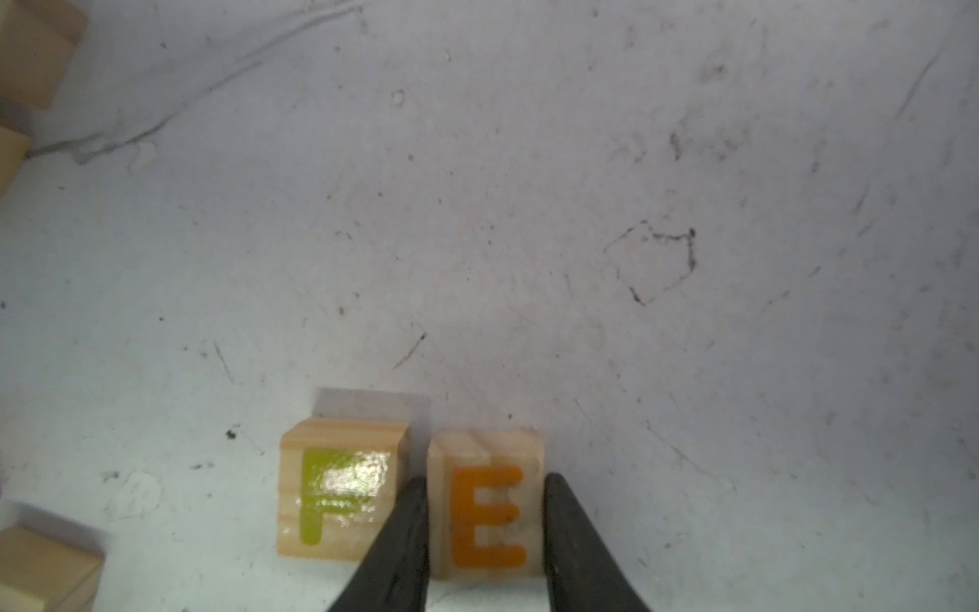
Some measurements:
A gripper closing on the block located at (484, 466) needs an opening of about 28 mm.
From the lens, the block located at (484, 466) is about 84 mm away.
